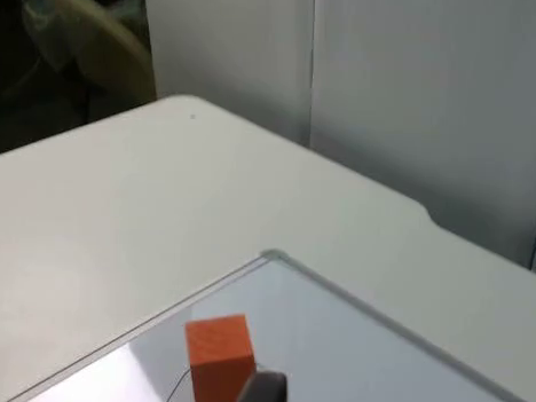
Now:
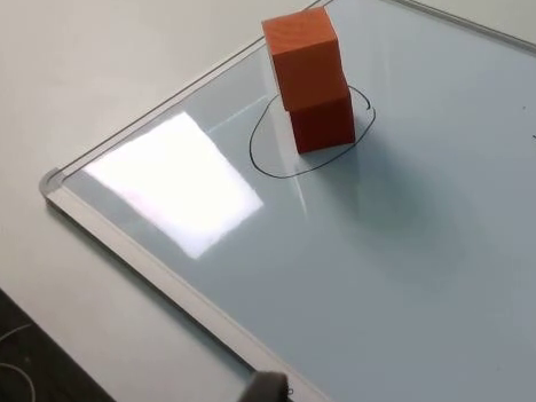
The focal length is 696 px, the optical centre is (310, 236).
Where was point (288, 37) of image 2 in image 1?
[207, 345]
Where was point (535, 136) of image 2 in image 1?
out of view
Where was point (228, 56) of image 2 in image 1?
[151, 315]
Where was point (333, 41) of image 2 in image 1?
[249, 356]
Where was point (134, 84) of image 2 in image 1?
[52, 334]
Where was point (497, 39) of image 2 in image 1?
[401, 336]
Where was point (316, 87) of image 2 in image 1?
[228, 392]
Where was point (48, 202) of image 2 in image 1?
out of view
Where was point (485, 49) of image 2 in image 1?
[389, 346]
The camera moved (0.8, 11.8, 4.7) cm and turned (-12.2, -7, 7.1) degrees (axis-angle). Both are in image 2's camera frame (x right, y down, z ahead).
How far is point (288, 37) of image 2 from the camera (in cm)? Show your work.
In image 1: (207, 345)
Lens distortion: small
With the camera's turn undone = (207, 345) rotated by (12.2, 7, -7.1) degrees = (298, 202)
Parallax in y = 202 − 37 = 165 px
Pixels from centre = 202 − 236 = -34 px
Depth = (focal length × move down − pixels from centre × move ahead) ÷ parallax = (696 × 11.8 − (-34) × 4.7) ÷ 165 = (8212.8 − (-159.8)) ÷ 165 = 8372.6 ÷ 165 = 50.7 cm
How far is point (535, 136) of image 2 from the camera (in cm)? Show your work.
In image 1: out of view, so can't triangulate
Estimated depth ≈ 56.0 cm
